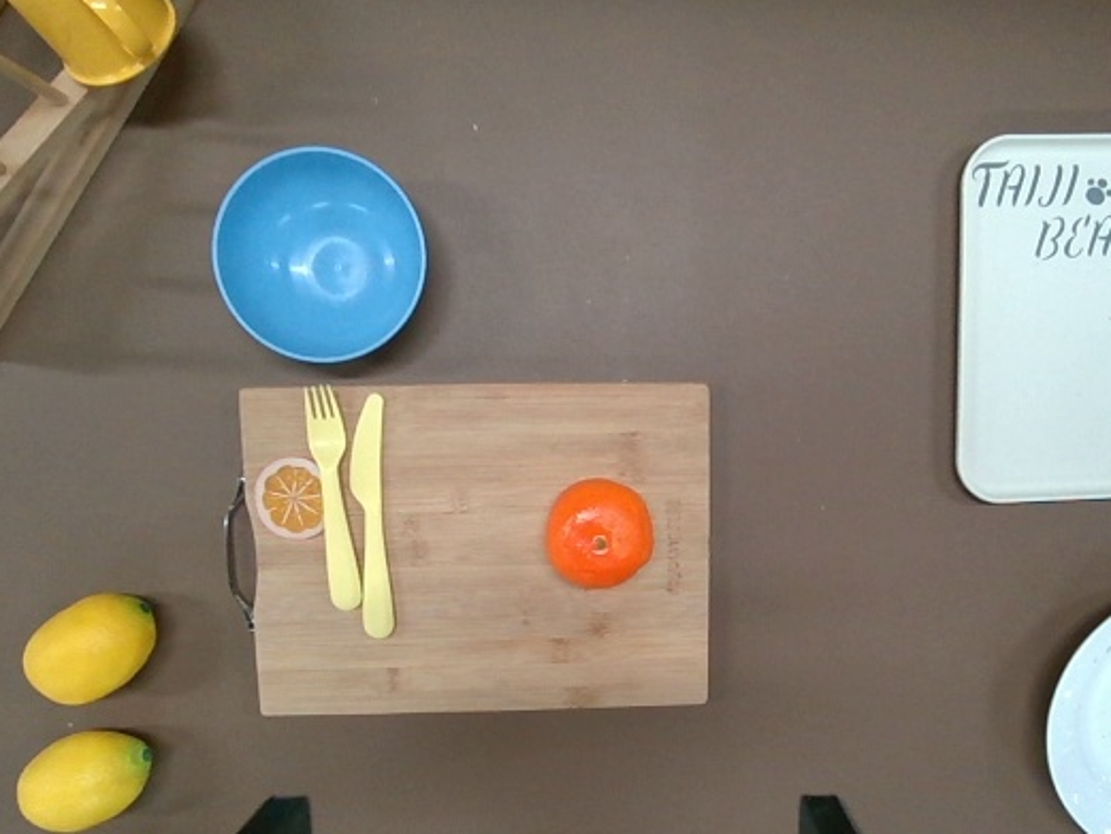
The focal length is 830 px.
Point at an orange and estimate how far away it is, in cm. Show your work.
Pixel: (600, 536)
Endpoints: (600, 478), (600, 587)
Span in the image = 587 − 478 = 109 px
True span ≈ 7.2 cm
Distance from the camera = focal length × true span / span in the image = 830 × 7.2 / 109 = 54.8 cm
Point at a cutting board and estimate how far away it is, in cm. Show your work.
Pixel: (497, 632)
Endpoints: (254, 549), (706, 549)
Span in the image = 706 − 254 = 452 px
True span ≈ 32.3 cm
Distance from the camera = focal length × true span / span in the image = 830 × 32.3 / 452 = 59.3 cm
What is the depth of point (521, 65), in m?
0.568
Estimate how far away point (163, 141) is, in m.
0.560
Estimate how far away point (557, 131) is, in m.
0.575
